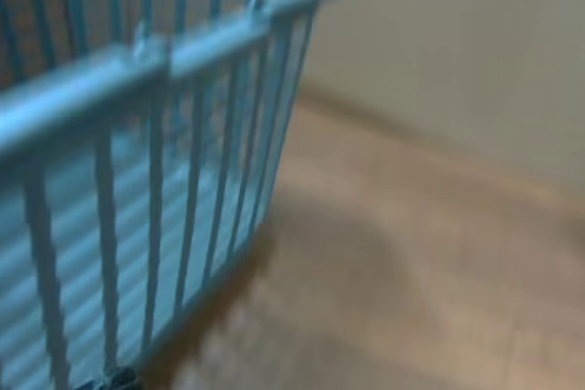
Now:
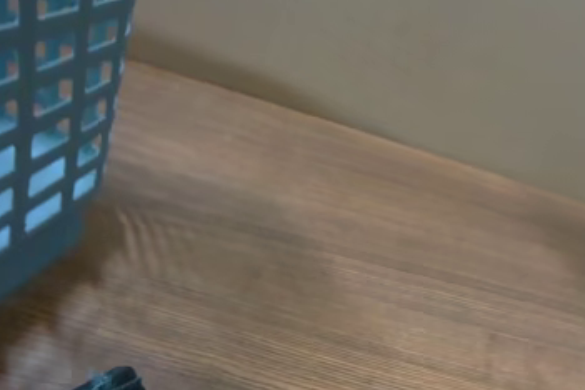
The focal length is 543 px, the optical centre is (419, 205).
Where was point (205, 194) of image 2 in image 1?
[324, 212]
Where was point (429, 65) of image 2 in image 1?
[492, 103]
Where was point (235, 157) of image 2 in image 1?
[343, 180]
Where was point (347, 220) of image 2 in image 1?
[422, 233]
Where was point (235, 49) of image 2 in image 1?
[342, 87]
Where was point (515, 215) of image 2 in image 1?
[555, 227]
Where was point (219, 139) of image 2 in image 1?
[331, 165]
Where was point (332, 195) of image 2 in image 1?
[412, 212]
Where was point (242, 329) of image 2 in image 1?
[351, 312]
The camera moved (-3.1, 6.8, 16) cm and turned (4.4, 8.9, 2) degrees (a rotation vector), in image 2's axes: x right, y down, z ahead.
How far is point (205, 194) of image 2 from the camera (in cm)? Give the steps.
In image 1: (324, 212)
Lens distortion: small
Without the rotation = (324, 212) rotated by (-4.4, -8.9, -2) degrees = (234, 260)
Disparity in y = 260 - 194 = 66 px
Pixels from centre = 260 - 205 = 55 px
Depth = (focal length * move down - pixels from centre * move ahead) / disparity = (543 * 6.8 - 55 * 16) / 66 = (3692.4 - 880) / 66 = 2812.4 / 66 = 42.6 cm
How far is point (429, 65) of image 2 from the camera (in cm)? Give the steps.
In image 1: (492, 103)
Lens distortion: small
Without the rotation = (492, 103) rotated by (-4.4, -8.9, -2) degrees = (404, 145)
Disparity in y = 145 - 65 = 80 px
Pixels from centre = 145 - 205 = -60 px
Depth = (focal length * move down - pixels from centre * move ahead) / disparity = (543 * 6.8 - (-60) * 16) / 80 = (3692.4 - (-960)) / 80 = 4652.4 / 80 = 58.2 cm
